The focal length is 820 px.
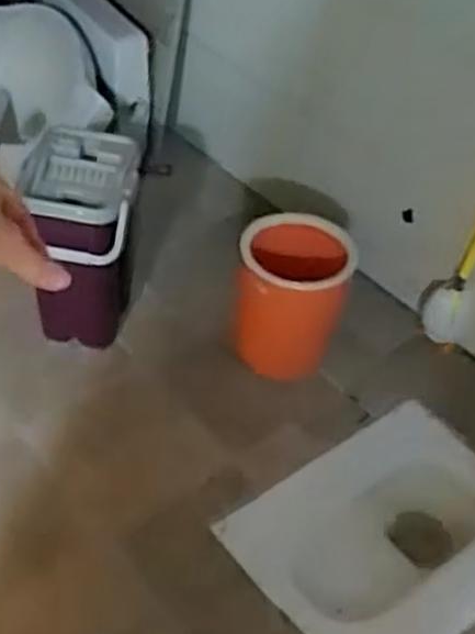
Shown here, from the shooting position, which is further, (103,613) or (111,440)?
(111,440)

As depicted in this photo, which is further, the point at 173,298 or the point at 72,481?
the point at 173,298

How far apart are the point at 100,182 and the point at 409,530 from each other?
883mm

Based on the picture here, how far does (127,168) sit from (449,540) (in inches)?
36.27

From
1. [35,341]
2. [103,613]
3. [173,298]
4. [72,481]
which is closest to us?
[103,613]

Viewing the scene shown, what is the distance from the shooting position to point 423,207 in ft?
6.040

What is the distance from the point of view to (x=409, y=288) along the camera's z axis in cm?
192.0

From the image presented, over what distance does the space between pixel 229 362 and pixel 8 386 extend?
445 millimetres

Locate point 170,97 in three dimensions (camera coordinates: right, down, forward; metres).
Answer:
(-0.170, -0.554, 2.097)

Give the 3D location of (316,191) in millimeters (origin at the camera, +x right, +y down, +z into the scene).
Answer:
(188, -297, 1974)

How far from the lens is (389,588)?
1.450 metres

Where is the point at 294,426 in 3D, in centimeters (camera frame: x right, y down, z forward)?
(11.0, 21.2, 157.8)

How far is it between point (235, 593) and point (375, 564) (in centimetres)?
28.7

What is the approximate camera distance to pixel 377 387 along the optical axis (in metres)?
1.762

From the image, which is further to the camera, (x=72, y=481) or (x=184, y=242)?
(x=184, y=242)

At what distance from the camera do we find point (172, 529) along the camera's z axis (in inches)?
55.51

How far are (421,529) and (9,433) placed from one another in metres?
0.803

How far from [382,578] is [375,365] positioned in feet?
1.584

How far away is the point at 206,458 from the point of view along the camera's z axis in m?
1.531

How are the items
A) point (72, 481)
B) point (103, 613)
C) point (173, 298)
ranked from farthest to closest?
point (173, 298)
point (72, 481)
point (103, 613)

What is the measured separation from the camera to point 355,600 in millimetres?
1401

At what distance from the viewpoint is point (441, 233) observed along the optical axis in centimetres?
182.9

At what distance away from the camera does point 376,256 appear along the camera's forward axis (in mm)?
1933
